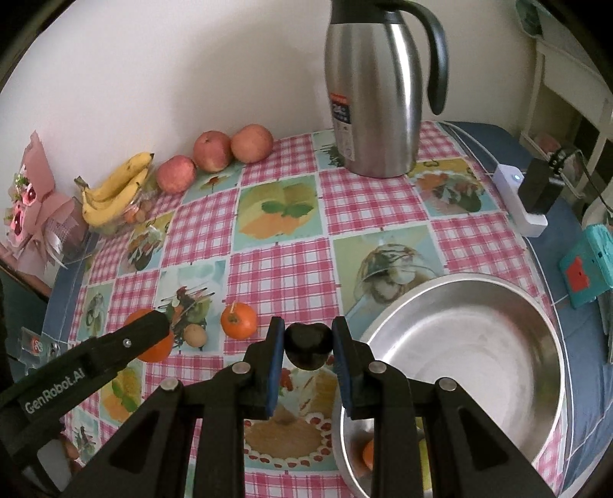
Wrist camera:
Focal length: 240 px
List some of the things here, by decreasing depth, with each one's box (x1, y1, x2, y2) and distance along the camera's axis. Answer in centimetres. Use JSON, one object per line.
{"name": "red apple", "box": [193, 131, 233, 173], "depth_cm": 35.2}
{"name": "red apple", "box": [156, 155, 196, 194], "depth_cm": 35.2}
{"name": "red apple", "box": [231, 124, 274, 164], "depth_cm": 33.8}
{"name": "yellow banana", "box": [74, 152, 154, 209], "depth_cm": 33.7}
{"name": "yellow fruit", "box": [183, 324, 208, 348], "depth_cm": 21.7}
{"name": "orange fruit", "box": [221, 301, 257, 339], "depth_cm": 20.6}
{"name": "orange fruit", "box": [362, 439, 374, 471], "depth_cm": 13.2}

